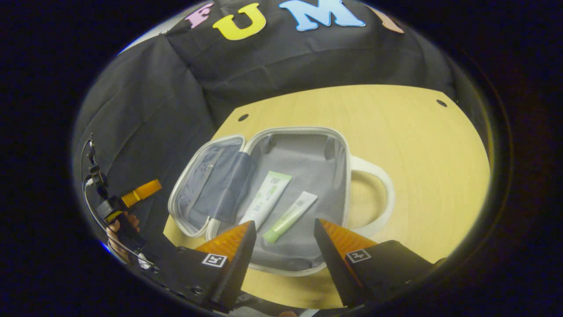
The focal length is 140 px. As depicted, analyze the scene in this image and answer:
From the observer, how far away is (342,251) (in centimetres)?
7.4

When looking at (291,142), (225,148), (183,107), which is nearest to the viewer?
(291,142)

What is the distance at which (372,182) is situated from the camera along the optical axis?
219 millimetres

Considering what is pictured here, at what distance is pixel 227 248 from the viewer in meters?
0.08

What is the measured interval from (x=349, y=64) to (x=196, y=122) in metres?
0.98

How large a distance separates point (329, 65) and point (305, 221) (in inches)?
26.67

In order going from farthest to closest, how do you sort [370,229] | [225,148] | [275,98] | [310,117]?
[275,98]
[310,117]
[225,148]
[370,229]

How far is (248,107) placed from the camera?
633 millimetres

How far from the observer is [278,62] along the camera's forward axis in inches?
20.18

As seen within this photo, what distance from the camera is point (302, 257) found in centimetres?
17.6

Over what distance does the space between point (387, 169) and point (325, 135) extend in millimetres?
146

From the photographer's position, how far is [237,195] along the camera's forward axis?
24.9cm

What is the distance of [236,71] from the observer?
1.935 ft

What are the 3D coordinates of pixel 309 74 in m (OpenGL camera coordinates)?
(0.128, 0.470, -0.532)

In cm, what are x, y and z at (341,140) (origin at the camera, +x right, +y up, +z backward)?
(10.0, 4.2, -22.0)

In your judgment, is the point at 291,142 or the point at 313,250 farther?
the point at 291,142

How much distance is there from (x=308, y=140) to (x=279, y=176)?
101mm

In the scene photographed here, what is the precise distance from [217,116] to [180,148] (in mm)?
372

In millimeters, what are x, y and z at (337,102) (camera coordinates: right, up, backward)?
(182, 224, -402)

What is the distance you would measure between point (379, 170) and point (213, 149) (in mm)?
413

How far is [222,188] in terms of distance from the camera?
0.25 m

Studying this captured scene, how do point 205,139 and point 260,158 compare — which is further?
point 205,139

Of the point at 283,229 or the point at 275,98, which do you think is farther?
the point at 275,98
